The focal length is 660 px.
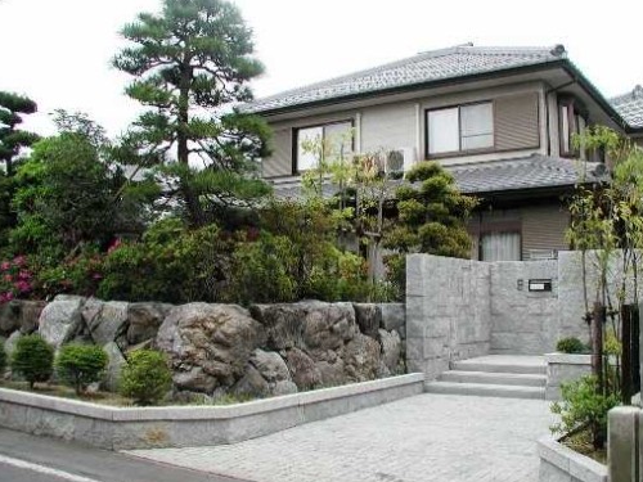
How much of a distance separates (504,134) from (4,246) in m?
11.8

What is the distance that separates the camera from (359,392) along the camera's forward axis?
30.4ft

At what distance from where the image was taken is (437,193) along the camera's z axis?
13.3m

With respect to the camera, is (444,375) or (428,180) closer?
(444,375)

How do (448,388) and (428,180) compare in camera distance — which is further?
(428,180)

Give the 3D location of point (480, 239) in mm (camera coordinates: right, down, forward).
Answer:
(3858, -31, 15859)

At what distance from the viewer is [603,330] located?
546cm

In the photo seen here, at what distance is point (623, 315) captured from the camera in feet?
15.8

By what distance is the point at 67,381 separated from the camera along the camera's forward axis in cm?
812

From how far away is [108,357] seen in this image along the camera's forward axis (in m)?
8.33

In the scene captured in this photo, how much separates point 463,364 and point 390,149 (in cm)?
808

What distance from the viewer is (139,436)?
683 cm

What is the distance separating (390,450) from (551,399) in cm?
402

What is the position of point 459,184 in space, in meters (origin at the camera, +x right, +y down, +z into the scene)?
(3.31, -1.35, 15.64)

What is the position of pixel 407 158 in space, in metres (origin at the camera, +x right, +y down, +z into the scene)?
(2.30, -2.21, 17.56)

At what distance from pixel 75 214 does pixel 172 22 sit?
337 centimetres

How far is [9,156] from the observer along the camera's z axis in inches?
509

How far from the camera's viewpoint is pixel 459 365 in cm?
1151

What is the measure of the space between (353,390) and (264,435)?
6.50 feet

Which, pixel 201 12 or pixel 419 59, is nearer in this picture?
pixel 201 12

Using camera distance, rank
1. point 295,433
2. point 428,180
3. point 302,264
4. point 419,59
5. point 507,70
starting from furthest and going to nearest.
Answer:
point 419,59 > point 507,70 > point 428,180 > point 302,264 > point 295,433

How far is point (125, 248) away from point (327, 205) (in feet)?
12.9

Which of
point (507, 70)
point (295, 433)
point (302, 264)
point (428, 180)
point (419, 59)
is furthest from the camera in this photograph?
point (419, 59)
